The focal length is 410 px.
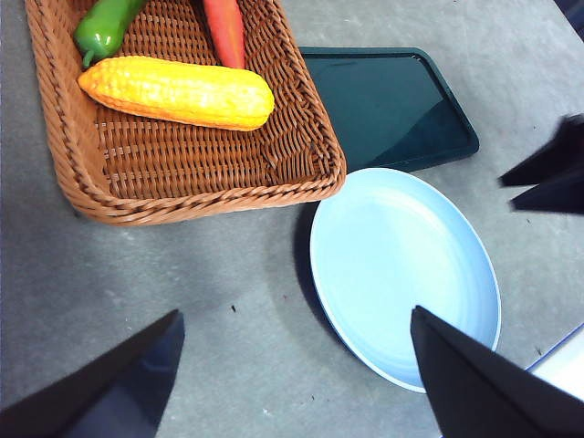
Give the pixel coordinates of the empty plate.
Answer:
(403,275)

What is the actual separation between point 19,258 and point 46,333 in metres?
0.051

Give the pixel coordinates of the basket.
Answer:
(196, 195)

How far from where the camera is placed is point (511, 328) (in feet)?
1.382

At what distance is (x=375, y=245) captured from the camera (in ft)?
1.263

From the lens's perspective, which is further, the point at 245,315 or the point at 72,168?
the point at 245,315

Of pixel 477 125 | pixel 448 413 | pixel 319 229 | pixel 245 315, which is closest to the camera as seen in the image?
pixel 448 413

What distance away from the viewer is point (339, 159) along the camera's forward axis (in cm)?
32.2

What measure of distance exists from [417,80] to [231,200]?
36.7 centimetres

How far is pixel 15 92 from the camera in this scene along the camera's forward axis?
0.303 meters

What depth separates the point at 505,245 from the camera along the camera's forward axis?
47.5 centimetres

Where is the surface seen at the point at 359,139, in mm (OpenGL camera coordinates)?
(63, 85, -435)

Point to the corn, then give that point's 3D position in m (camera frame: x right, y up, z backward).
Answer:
[178,91], at (-0.086, 0.091, -0.297)

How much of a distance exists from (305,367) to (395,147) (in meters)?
0.259

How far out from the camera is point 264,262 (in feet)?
1.089

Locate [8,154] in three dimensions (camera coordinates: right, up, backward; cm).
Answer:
(-19.7, 4.4, -28.2)

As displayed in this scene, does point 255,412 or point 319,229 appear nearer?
point 255,412

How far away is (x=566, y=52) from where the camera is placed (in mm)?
806

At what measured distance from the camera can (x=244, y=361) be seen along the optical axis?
0.292 metres

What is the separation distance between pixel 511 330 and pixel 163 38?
433mm
